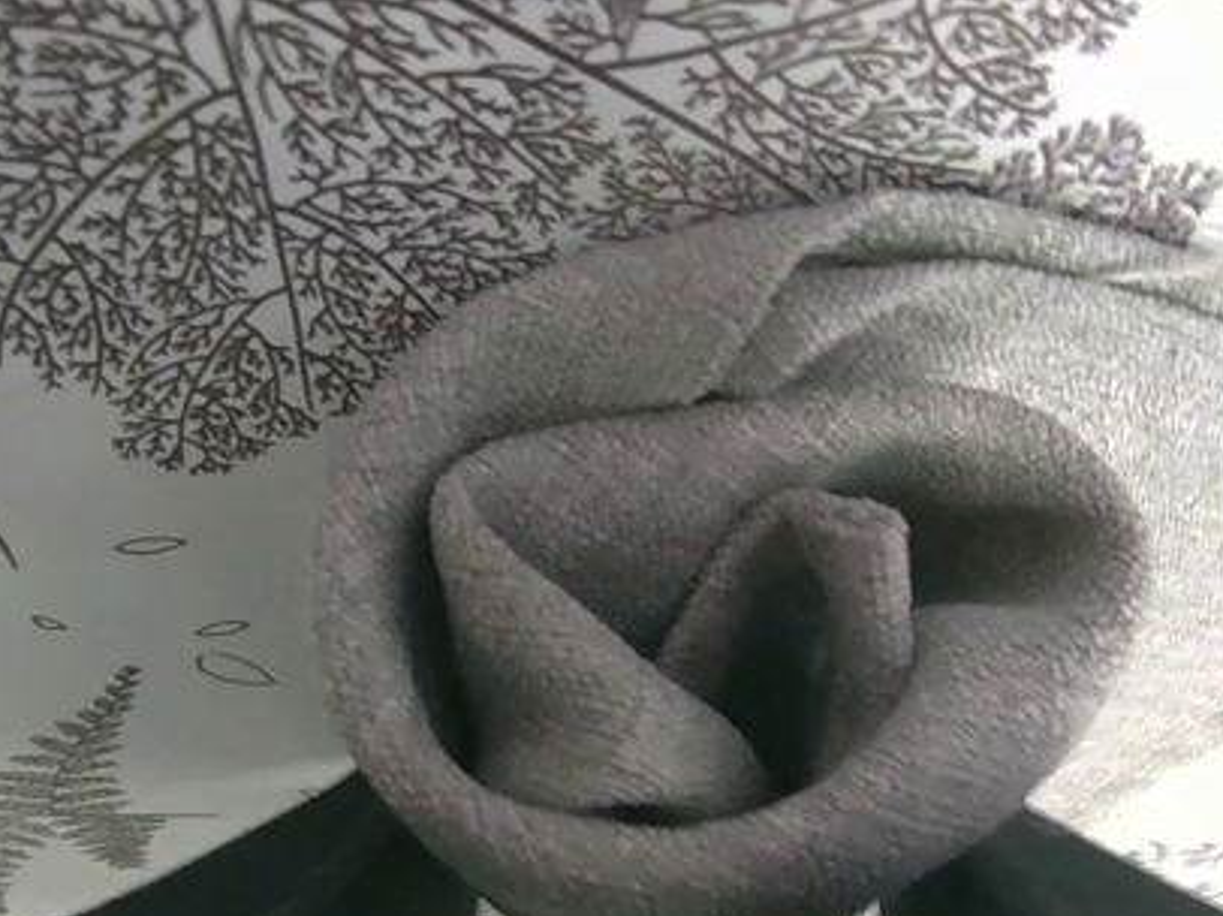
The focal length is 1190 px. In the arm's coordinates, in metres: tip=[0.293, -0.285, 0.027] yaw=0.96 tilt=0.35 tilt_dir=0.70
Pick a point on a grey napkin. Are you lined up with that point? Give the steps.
Grey napkin: at (757, 540)
Going straight down, the gripper lands at: (652, 671)
Error right in the image ≈ 0.004 m
Error up in the image ≈ 0.052 m
Image right, in the arm's axes = (cos(yaw), sin(yaw)) = (cos(0.96), sin(0.96)) = (0.574, 0.819)
Image up, in the arm's axes = (-sin(yaw), cos(yaw)) = (-0.819, 0.574)
Move = error right · image right + error up · image up = 0.004 · (0.574, 0.819) + 0.052 · (-0.819, 0.574) = (-0.040, 0.033) m
Goal = tip + move = (0.293, -0.285) + (-0.040, 0.033) = (0.253, -0.252) m
Length of the move = √((-0.040)² + 0.033²) = 0.052 m
Lined up (within 0.02 m)? 0.052 ≥ 0.02, so no
